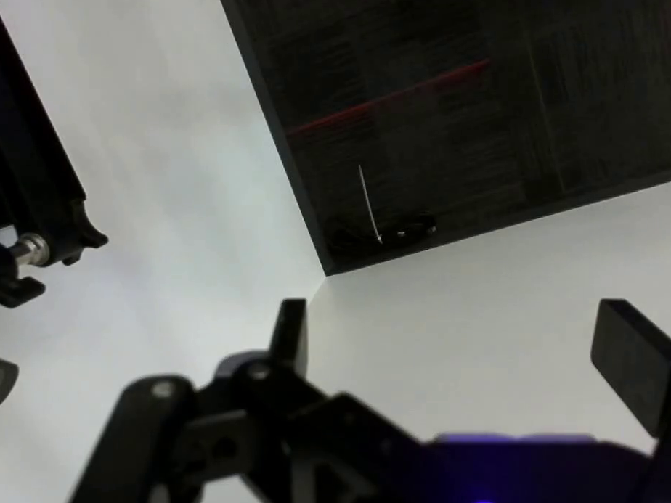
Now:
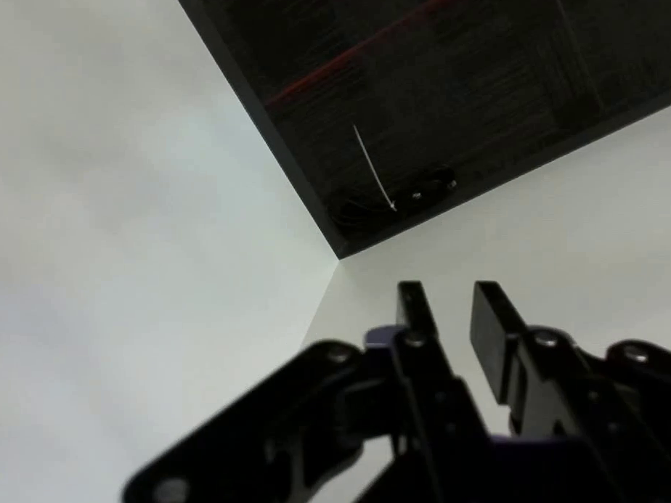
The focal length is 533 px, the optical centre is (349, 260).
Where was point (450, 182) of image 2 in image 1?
[431, 227]
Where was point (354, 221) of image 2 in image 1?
[343, 246]
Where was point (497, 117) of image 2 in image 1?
[478, 181]
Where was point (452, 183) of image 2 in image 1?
[432, 229]
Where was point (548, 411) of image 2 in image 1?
on the gripper
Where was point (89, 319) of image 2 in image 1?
[151, 277]
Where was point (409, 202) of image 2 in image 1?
[394, 238]
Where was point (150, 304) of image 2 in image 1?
[190, 276]
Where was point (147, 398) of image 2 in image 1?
[180, 346]
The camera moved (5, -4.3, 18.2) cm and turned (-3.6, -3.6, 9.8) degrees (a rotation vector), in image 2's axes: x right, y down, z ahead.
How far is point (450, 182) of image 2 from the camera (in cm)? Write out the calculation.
In image 1: (431, 227)
Lens distortion: small
Corrected for the turn = (431, 227) rotated by (3.6, 3.6, -9.8) degrees = (456, 176)
Disparity in x = 456 - 450 = 6 px, too small to triangulate
Estimated depth ≈ 116.6 cm
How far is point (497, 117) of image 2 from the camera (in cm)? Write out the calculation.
In image 1: (478, 181)
Lens distortion: small
Corrected for the turn = (478, 181) rotated by (3.6, 3.6, -9.8) degrees = (497, 120)
Disparity in y = 120 - 117 = 3 px, too small to triangulate
Estimated depth ≈ 112.4 cm
